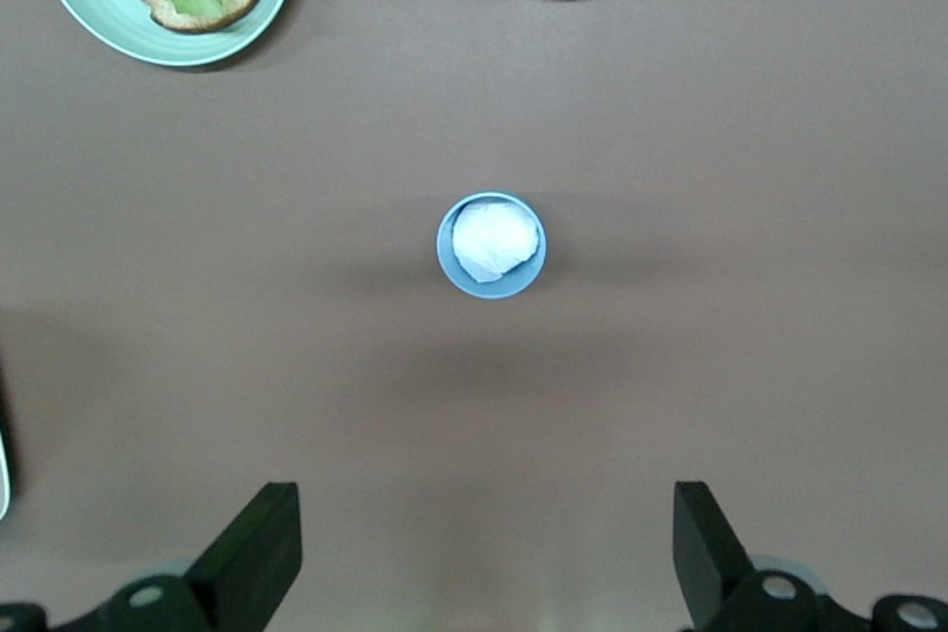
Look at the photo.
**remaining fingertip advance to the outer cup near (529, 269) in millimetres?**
332 millimeters

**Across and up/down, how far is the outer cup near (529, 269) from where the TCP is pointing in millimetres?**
right: 10 millimeters / up: 23 millimeters

